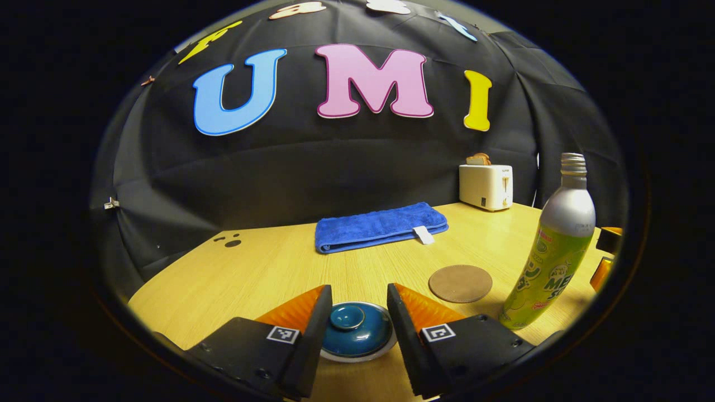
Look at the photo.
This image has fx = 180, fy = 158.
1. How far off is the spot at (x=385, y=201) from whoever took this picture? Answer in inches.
23.9
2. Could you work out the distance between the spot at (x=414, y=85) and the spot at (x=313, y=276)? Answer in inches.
25.1
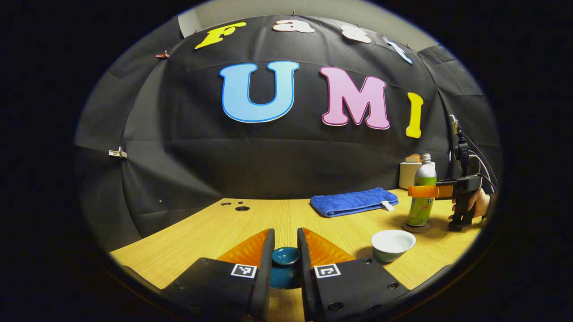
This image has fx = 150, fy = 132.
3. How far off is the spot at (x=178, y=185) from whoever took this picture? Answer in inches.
20.0
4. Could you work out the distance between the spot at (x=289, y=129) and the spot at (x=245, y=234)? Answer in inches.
17.1
